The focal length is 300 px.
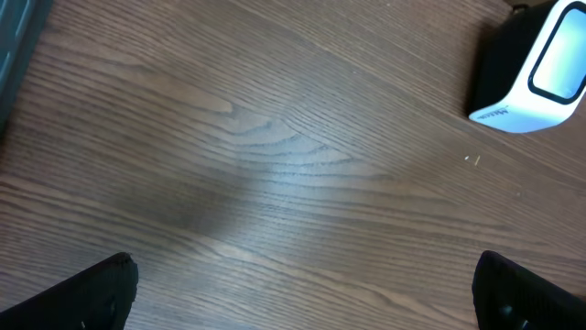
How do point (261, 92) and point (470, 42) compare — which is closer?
point (261, 92)

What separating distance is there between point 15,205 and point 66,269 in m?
0.064

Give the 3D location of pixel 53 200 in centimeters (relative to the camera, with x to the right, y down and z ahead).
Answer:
(-19.4, 2.8, 23.7)

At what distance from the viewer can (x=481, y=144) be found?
0.359m

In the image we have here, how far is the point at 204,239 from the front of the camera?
27.2cm

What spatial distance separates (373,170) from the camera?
1.046 feet

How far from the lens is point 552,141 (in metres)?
0.394

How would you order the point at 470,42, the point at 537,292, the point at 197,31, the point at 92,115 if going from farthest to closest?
the point at 470,42 > the point at 197,31 > the point at 92,115 > the point at 537,292

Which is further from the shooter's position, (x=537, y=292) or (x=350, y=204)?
(x=350, y=204)

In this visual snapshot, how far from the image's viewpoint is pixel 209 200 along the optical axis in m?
0.272

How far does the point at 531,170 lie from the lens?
38.5 cm

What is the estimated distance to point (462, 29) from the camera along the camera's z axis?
13.65 inches

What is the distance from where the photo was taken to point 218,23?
0.270m

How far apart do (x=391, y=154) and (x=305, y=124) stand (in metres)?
0.103

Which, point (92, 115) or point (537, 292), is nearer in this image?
point (537, 292)

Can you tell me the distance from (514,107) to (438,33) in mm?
116

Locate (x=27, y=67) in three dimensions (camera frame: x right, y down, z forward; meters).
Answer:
(-0.208, -0.077, 0.230)

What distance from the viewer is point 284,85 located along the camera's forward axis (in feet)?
0.947

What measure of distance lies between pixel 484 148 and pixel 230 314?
34.5cm

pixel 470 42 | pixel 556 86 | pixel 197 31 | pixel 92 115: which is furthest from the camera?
pixel 470 42

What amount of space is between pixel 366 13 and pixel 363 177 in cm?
17.3

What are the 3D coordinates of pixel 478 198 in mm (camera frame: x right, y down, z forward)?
(225, 40, 361)

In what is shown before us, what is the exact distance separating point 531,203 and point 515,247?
0.204 ft
